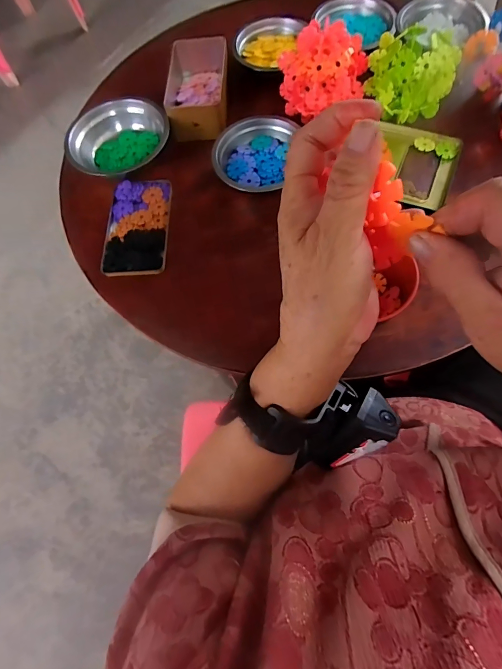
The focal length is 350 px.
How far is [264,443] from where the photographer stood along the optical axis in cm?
22.9

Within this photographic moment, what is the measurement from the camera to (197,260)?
49.3 cm

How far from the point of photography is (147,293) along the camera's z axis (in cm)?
48.8

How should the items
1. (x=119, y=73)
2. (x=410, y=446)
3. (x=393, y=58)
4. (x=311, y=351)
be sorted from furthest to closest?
(x=119, y=73) > (x=393, y=58) > (x=410, y=446) > (x=311, y=351)

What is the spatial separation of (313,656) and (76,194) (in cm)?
62.0

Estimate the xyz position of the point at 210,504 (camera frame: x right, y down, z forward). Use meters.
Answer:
(-0.029, 0.121, 0.249)

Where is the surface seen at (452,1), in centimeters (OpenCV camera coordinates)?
(32.7, -54.0, 56.7)

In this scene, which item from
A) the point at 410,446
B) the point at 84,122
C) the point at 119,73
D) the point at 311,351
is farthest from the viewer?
the point at 119,73

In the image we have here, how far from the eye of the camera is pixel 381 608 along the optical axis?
0.556ft

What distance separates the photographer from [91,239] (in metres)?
0.52

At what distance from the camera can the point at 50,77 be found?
1.60m

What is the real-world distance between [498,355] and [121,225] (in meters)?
0.50

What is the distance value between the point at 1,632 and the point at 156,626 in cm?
94.6

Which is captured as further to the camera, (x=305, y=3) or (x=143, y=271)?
(x=305, y=3)

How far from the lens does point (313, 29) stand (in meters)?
0.47

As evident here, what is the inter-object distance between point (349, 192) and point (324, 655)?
20.9 cm

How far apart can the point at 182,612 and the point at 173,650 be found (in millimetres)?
19

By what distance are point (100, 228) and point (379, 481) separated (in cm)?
50.3

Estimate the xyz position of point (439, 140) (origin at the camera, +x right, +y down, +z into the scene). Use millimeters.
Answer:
(286, -294, 529)

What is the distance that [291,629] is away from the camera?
16.4cm

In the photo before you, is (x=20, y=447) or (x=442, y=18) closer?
(x=442, y=18)

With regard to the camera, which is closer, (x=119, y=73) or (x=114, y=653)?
(x=114, y=653)

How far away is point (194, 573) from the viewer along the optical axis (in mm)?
214
